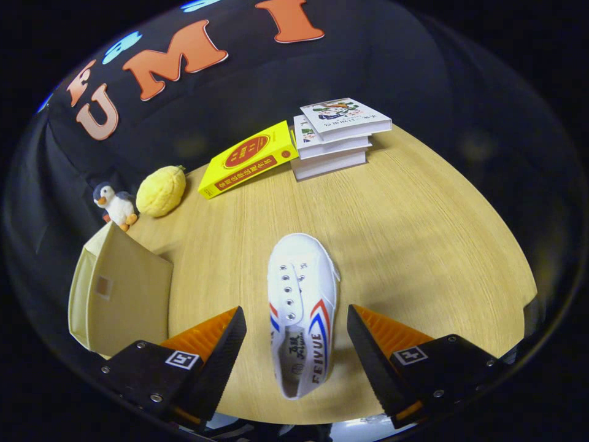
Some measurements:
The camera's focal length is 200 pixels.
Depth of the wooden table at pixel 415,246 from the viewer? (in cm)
22.6 cm.

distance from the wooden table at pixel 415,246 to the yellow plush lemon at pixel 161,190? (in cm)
57.7 cm.

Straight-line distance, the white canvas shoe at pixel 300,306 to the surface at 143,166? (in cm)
92.5 cm.

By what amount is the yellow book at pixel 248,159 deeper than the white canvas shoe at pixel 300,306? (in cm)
23.7 cm.

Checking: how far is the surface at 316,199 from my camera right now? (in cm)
35.4 cm.

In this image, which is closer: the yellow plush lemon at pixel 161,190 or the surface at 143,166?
The yellow plush lemon at pixel 161,190.

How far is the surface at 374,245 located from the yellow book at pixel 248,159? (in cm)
33.4 cm.

